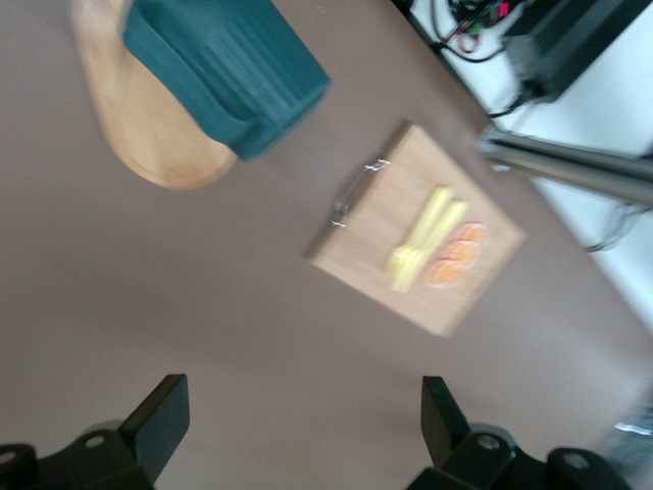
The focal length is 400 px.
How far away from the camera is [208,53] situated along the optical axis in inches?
7.76

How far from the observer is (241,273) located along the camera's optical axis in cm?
54.0

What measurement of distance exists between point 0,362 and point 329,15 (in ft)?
1.834

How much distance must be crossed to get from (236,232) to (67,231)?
187 mm

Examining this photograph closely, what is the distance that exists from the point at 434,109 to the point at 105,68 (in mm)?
405

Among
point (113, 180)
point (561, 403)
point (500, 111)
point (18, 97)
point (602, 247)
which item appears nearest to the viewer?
point (18, 97)

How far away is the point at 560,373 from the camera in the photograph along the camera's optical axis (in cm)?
101.1

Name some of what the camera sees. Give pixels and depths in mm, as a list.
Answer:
- cup [219, 66]: 200 mm

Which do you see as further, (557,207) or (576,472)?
(557,207)

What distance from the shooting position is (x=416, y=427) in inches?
33.47

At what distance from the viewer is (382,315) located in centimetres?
67.7

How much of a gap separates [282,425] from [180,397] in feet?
1.967

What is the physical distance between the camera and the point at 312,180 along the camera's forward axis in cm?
52.7

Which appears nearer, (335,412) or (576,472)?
(576,472)

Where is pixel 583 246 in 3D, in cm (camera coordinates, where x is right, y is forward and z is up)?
(53.4, 82.7, 0.6)

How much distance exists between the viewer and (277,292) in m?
0.575

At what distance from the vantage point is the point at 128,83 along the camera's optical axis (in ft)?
1.297

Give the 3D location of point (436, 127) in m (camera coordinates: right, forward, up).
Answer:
(0.153, 0.568, 0.176)
